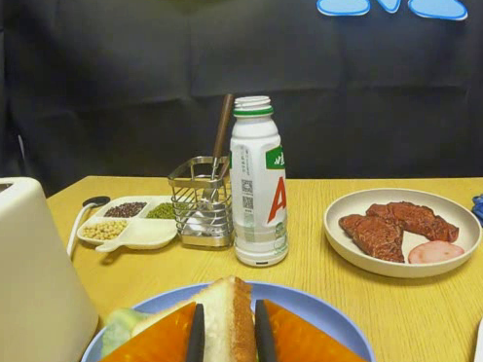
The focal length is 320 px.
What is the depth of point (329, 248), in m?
0.37
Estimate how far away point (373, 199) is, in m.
0.45
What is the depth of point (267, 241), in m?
0.34
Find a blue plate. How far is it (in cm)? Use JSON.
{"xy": [324, 317], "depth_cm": 21.8}
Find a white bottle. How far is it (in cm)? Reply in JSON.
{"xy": [258, 181], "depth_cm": 31.4}
